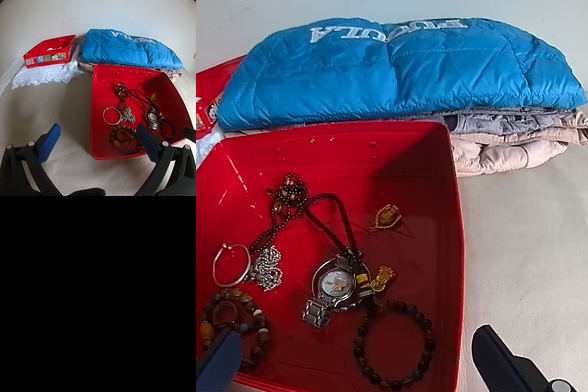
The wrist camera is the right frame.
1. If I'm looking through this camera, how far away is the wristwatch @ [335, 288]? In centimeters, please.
I'd say 21.2 centimeters.
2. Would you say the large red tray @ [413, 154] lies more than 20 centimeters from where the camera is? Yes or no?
Yes.
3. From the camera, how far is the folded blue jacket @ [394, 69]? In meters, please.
The camera is 0.305 meters from the folded blue jacket @ [394, 69].
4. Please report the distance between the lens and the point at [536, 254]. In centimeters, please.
Estimated at 23.4 centimeters.
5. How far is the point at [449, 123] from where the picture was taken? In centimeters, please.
About 30.8 centimeters.
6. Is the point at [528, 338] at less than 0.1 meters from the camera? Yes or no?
No.
